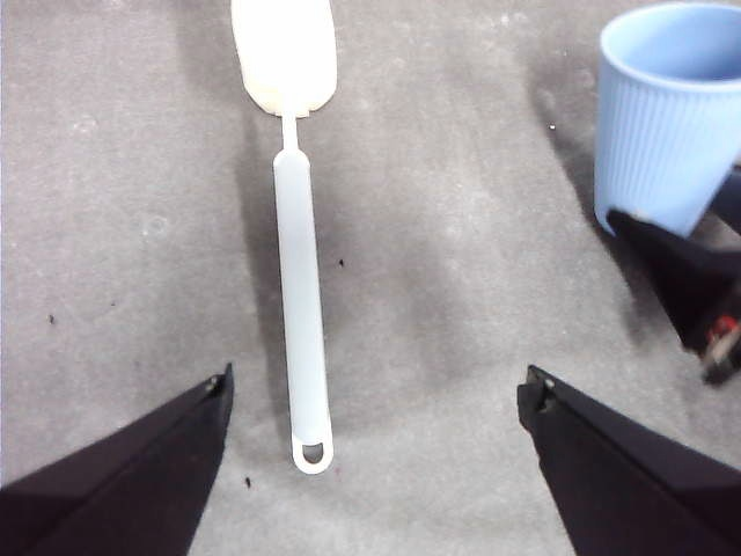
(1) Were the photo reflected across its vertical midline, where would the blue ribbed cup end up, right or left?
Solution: left
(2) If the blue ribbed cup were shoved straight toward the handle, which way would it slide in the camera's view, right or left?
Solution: left
